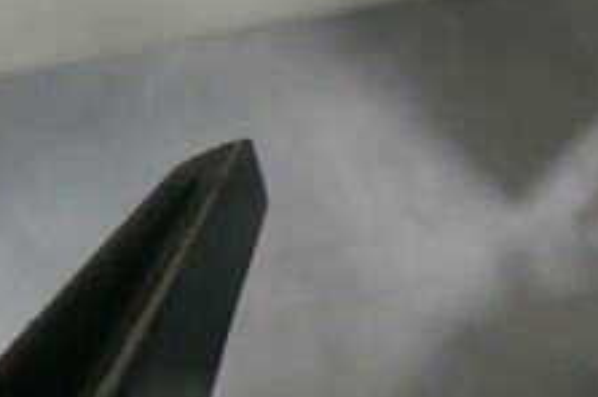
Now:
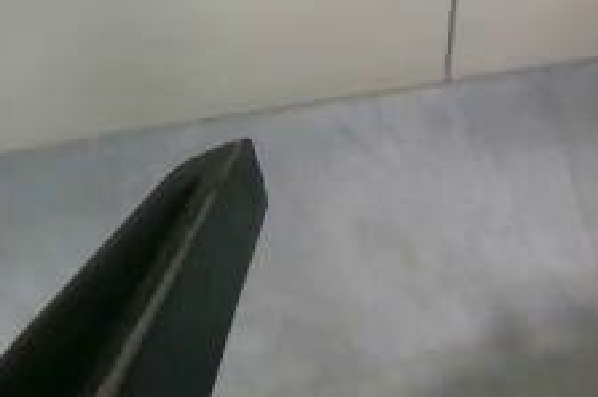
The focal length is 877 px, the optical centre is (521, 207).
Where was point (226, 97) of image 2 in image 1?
[210, 18]
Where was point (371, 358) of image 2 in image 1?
[374, 281]
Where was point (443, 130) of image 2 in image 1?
[443, 45]
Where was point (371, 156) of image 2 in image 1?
[368, 75]
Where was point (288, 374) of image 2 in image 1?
[290, 299]
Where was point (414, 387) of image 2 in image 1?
[418, 310]
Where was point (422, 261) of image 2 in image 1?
[424, 182]
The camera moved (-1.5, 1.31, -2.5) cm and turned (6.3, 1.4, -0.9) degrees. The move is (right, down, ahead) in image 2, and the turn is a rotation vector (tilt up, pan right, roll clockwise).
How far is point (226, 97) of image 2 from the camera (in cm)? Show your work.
Same point in image 1: (210, 18)
Lens distortion: small
Without the rotation = (210, 18) rotated by (-6.3, -1.4, 0.9) degrees = (194, 111)
Shift in x = 194 - 226 = -32 px
Pixels from centre = 194 - 521 = -327 px
Depth = (focal length * move right - pixels from centre * move ahead) / shift = (877 * (-1.5) - (-327) * (-2.5)) / (-32) = (-1315.5 - 817.5) / (-32) = -2133 / (-32) = 66.7 cm
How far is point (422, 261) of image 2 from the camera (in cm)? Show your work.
Same point in image 1: (424, 182)
Lens distortion: small
Without the rotation = (424, 182) rotated by (-6.3, -1.4, 0.9) degrees = (402, 277)
Shift in x = 402 - 422 = -20 px
Pixels from centre = 402 - 521 = -119 px
Depth = (focal length * move right - pixels from centre * move ahead) / shift = (877 * (-1.5) - (-119) * (-2.5)) / (-20) = (-1315.5 - 297.5) / (-20) = -1613 / (-20) = 80.7 cm
